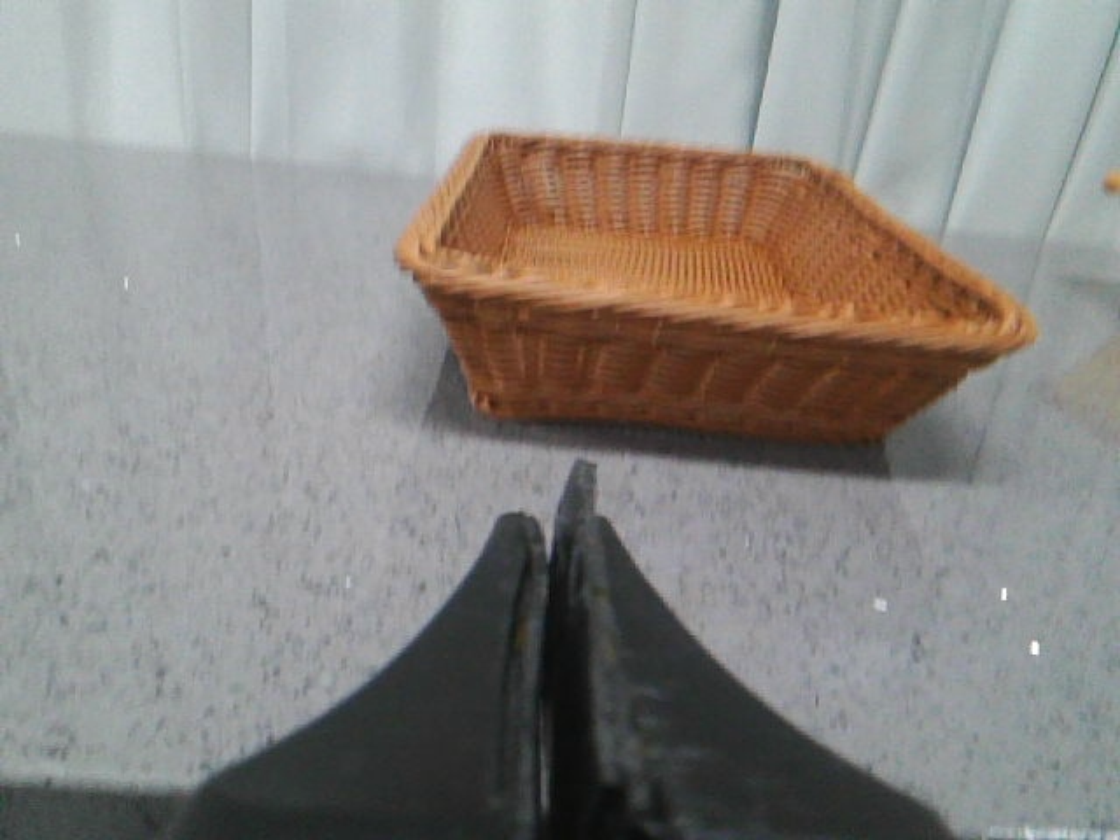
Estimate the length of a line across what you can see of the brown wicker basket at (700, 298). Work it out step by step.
True size: about 23.3 cm
Edge pixels: (402, 268), (1030, 314)
Apparent size = sqrt((1030 - 402)^2 + (314 - 268)^2) = 630 px
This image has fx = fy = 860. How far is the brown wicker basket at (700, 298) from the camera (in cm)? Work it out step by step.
Depth = focal length * true size / apparent size = 860 * 23.3 / 630 = 31.8 cm
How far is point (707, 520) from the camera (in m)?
0.293
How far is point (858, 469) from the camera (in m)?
0.338
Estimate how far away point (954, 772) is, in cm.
20.4
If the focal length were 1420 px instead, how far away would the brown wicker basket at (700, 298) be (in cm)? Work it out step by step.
Depth = focal length * true size / apparent size = 1420 * 23.3 / 630 = 52.5 cm
